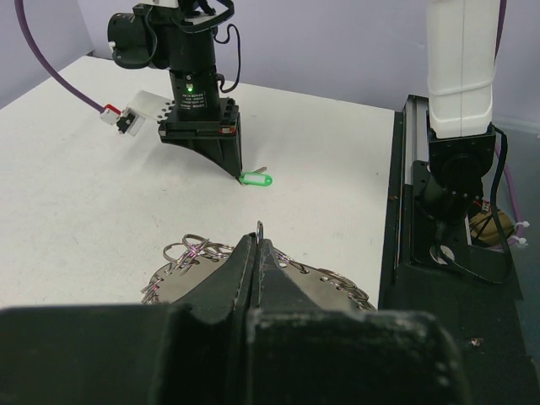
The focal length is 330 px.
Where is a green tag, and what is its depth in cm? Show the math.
Position in the image: (256, 179)
Opposite edges: (240, 177), (272, 180)
Size in pixels = sqrt((272 - 240)^2 + (180 - 177)^2) = 32 px
True size ≈ 4.9 cm
Depth = focal length * true size / size in pixels = 330 * 4.9 / 32 = 50.5 cm
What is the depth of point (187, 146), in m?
0.438
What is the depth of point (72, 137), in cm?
55.4
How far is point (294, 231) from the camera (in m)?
0.435
